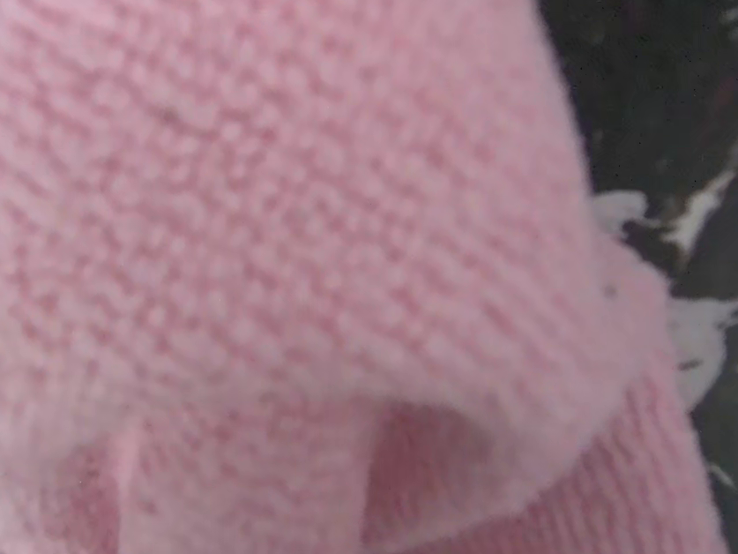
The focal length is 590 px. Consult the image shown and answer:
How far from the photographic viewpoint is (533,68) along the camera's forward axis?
0.07m

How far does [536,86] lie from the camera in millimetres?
66

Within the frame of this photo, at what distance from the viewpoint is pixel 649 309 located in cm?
7.7

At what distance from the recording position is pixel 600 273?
73mm

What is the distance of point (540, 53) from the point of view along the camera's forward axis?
68 millimetres

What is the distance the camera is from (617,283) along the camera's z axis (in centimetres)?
7.5

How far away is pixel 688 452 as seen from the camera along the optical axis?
79 millimetres

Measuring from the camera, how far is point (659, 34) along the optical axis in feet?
0.23
